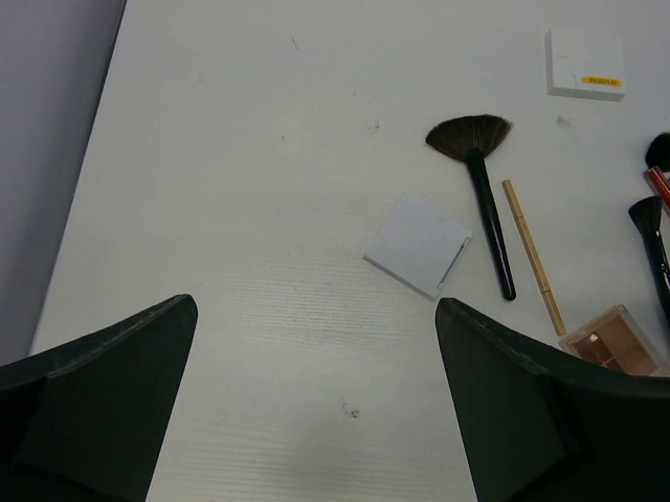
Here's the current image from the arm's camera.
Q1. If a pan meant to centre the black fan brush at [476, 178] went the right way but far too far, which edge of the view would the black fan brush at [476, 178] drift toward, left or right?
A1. left

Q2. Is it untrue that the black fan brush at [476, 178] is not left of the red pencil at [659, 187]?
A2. yes

